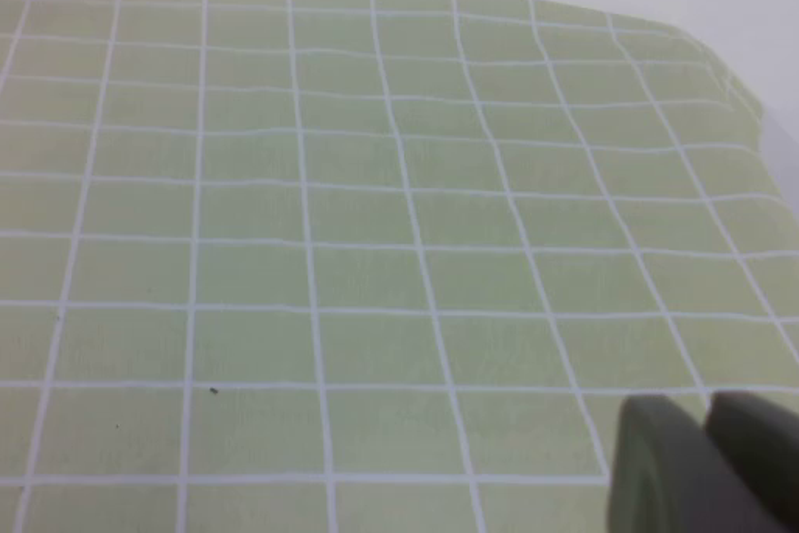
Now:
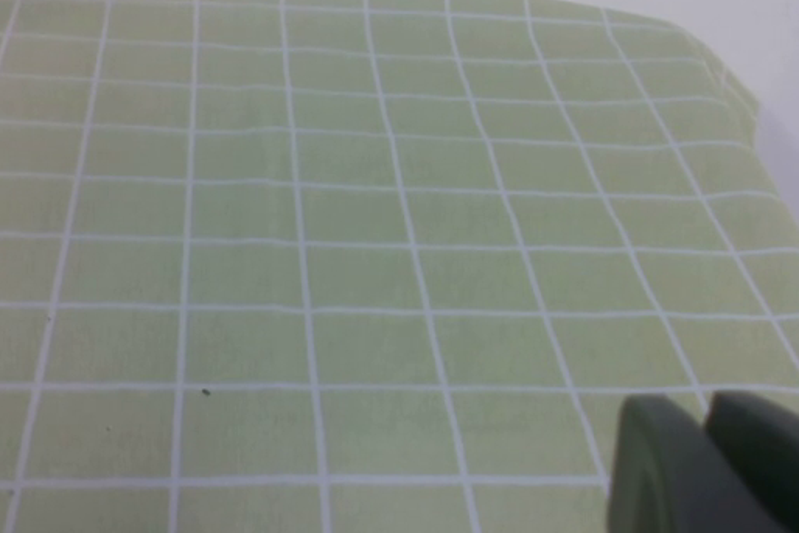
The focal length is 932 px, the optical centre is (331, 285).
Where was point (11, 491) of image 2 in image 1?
[21, 488]
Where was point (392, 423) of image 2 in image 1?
[398, 422]
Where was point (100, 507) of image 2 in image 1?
[109, 503]
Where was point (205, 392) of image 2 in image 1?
[213, 390]
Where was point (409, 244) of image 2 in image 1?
[415, 245]
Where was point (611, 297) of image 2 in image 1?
[616, 298]
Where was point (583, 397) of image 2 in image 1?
[588, 397]
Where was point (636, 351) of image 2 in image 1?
[640, 352]
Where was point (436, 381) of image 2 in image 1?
[441, 381]
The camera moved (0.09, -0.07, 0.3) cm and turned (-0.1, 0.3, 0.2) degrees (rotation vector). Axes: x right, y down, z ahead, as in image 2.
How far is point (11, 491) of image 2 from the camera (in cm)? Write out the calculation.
In image 1: (21, 488)
Lens distortion: small
Corrected for the turn = (21, 488) rotated by (0.1, -0.3, -0.2) degrees = (16, 488)
Parallax in x = 16 - 11 = 5 px, too small to triangulate
Depth by eye ~ 29.6 cm
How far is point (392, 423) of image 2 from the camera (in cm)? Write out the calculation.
In image 1: (398, 422)
Lens distortion: small
Corrected for the turn = (398, 422) rotated by (0.1, -0.3, -0.2) degrees = (394, 420)
Parallax in y = 420 - 423 = -3 px, too small to triangulate
Depth by eye ~ 33.7 cm
